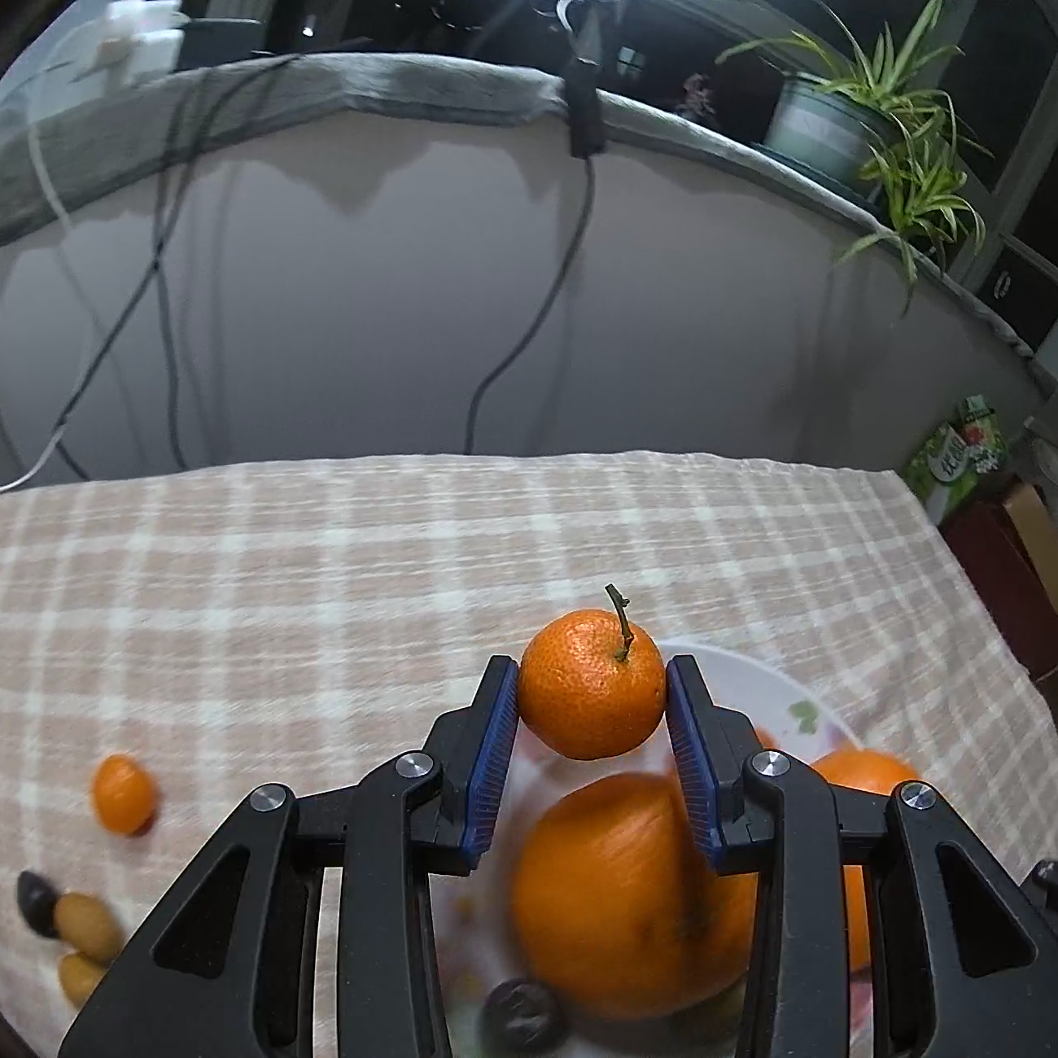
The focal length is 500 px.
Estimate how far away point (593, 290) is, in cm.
35.3
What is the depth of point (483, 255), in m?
0.301
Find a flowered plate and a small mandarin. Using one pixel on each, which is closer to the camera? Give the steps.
Flowered plate: pixel (814, 716), depth ≈ 17.8 cm
Small mandarin: pixel (592, 687), depth ≈ 10.8 cm
Comparison: 10.8 < 17.8
Answer: small mandarin
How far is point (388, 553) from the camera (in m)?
0.202
